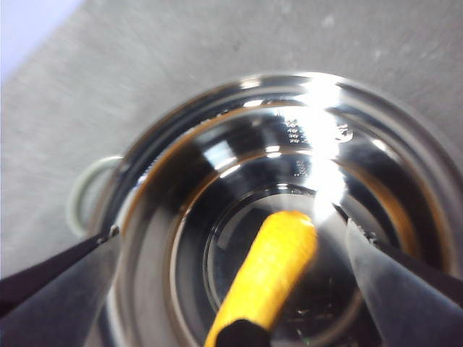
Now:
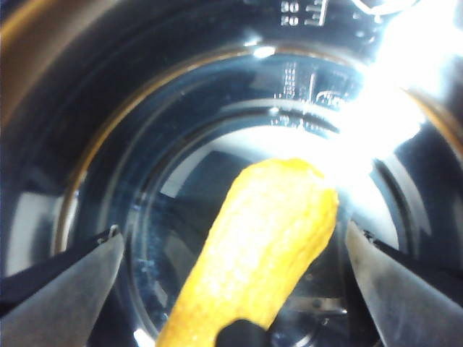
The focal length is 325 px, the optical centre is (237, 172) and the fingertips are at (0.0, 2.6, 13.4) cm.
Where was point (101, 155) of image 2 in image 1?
[198, 202]
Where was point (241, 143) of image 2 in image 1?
[267, 203]
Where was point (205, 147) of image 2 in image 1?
[249, 206]
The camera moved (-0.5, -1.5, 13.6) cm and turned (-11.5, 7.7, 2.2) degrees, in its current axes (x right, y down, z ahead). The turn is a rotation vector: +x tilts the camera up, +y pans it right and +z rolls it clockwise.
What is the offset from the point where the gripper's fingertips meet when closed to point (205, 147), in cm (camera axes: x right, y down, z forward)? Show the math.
Same point in image 1: (249, 206)
Lens distortion: small
Without the rotation = (249, 206) rotated by (11.5, -7.7, -2.2) degrees = (205, 141)
Disparity in y = 141 - 147 = -6 px, too small to triangulate
Depth: about 16.3 cm
Right of the camera = (x - centre x) * depth / focal length = (205 - 237) * 16.3 / 325 = -1.6 cm
Down from the camera = (y - centre y) * depth / focal length = (147 - 172) * 16.3 / 325 = -1.3 cm
From the fingertips = (right, down, depth) - fingertips = (-1.6, -1.3, 16.3) - (0.0, 2.6, 13.4) = (-1.6, -3.9, 2.9) cm
If I closed now, would that point be between the fingertips? no
